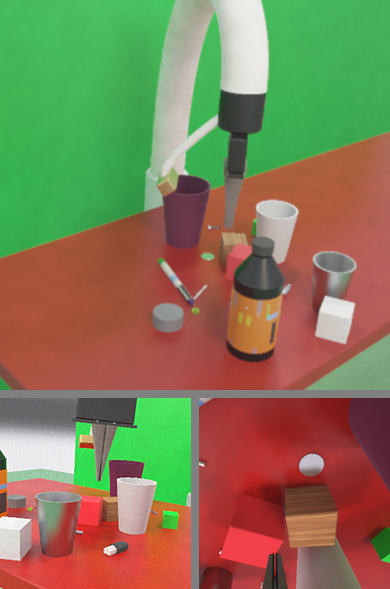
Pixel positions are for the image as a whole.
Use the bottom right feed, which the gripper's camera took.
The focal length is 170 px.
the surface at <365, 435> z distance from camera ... 0.096 m.
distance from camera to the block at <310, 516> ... 0.135 m.
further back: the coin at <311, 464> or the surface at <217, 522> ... The surface at <217, 522>.
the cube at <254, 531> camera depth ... 0.136 m.
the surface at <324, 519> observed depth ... 0.138 m.
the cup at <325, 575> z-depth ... 0.154 m.
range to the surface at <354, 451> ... 0.151 m.
